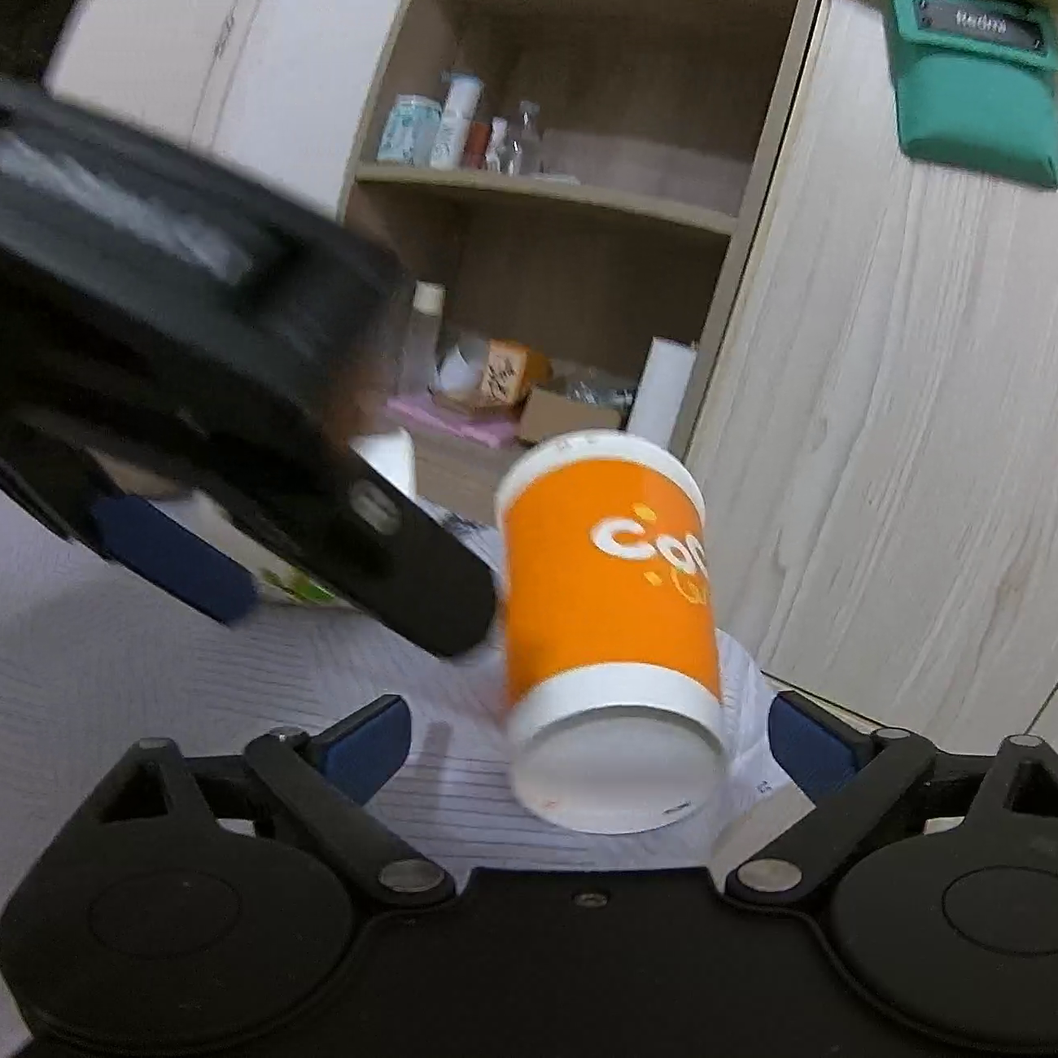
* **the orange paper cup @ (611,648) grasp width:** 60 millimeters.
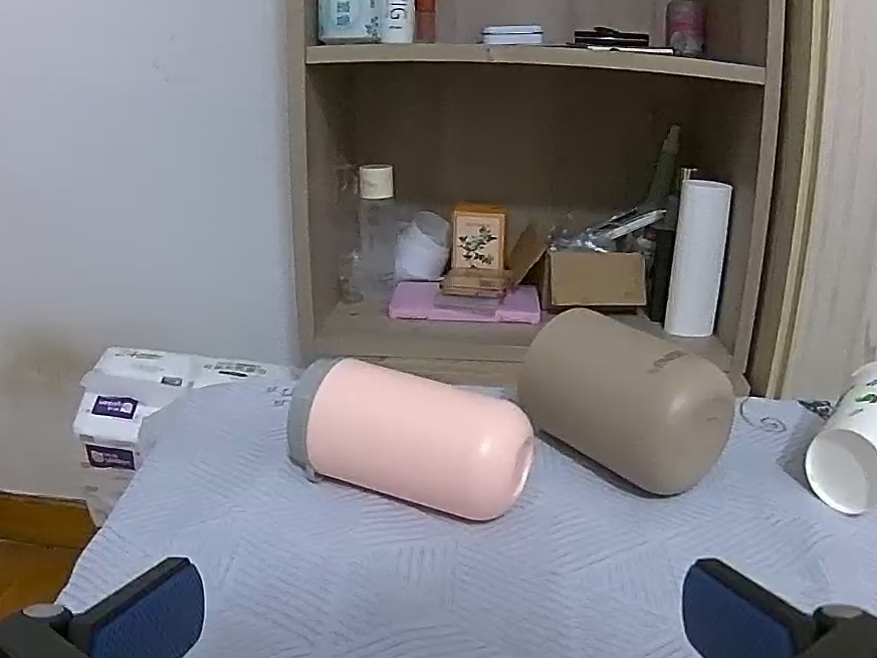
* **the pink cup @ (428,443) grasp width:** 59 millimeters.
